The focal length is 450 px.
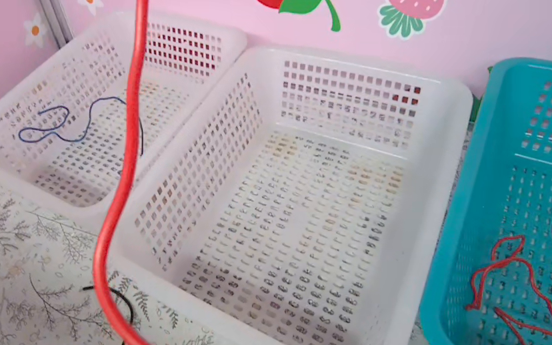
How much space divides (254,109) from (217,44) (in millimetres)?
118

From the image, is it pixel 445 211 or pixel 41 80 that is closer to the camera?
pixel 445 211

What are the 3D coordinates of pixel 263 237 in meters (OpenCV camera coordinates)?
(-0.020, 0.068, 0.524)

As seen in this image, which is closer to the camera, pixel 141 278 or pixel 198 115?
pixel 141 278

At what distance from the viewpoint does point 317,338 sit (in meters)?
0.458

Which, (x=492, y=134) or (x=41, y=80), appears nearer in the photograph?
(x=492, y=134)

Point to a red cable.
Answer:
[133, 89]

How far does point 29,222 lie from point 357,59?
0.463 m

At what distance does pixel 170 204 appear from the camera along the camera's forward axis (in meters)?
0.478

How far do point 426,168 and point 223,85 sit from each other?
24.1 centimetres

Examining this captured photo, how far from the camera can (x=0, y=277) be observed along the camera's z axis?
0.497m

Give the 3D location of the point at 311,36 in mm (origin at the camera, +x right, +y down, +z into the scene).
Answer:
(46, -188, 666)

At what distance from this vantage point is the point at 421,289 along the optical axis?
374 millimetres

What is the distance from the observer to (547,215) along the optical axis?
0.544m

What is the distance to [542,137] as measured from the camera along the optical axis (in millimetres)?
576

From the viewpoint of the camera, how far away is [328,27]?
0.646 metres

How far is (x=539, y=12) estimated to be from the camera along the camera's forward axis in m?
0.548

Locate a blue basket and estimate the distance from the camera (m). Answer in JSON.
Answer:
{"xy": [519, 103], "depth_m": 0.560}

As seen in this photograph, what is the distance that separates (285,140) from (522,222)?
26.8cm
